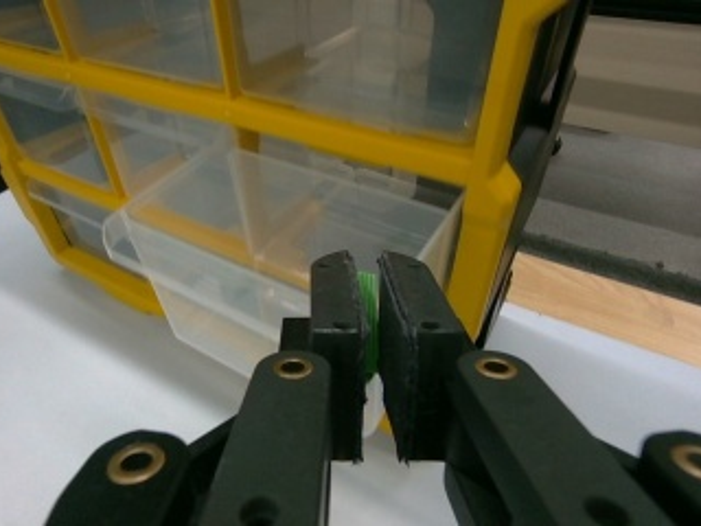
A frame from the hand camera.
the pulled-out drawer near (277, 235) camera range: 9 in.
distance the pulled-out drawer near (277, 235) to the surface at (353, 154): 2 in.
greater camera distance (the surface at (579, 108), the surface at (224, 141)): The surface at (579, 108).
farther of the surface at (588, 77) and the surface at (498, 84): The surface at (588, 77).
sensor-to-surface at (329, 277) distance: 4 in.
